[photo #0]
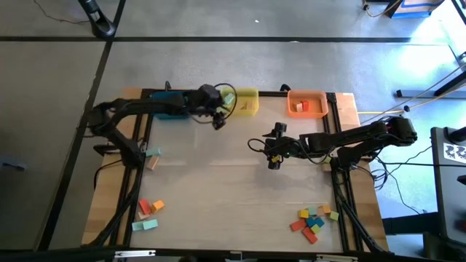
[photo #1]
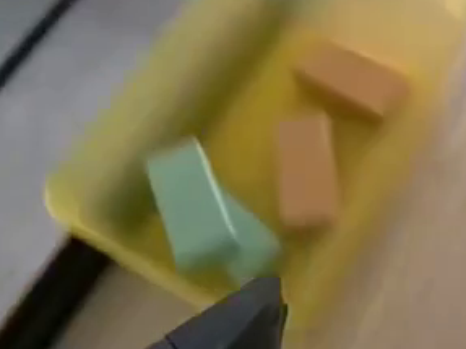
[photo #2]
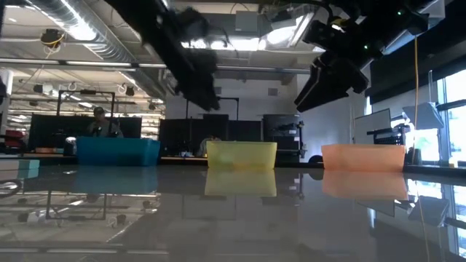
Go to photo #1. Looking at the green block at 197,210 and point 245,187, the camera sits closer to the green block at 197,210.
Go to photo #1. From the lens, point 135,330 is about 266 mm away.
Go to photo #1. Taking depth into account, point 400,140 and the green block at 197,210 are 87 mm apart.
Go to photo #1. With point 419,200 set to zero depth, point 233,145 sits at 46 mm.
